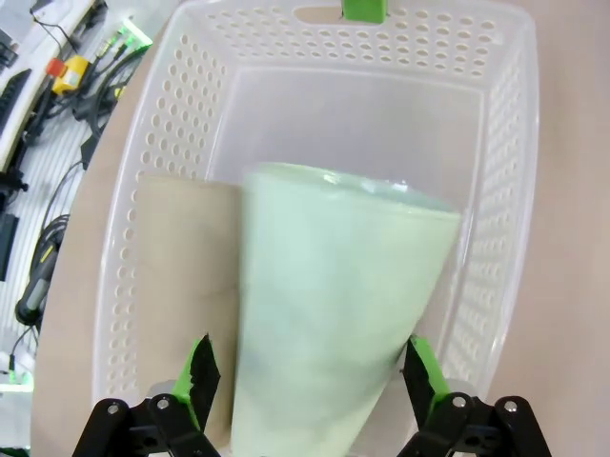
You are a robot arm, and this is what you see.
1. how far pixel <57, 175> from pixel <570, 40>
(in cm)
82.4
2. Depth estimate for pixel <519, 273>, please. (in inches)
5.1
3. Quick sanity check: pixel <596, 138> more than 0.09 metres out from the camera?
Yes
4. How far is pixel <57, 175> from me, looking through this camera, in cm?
55.6
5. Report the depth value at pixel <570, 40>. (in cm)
21.8
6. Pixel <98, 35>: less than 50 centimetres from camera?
No
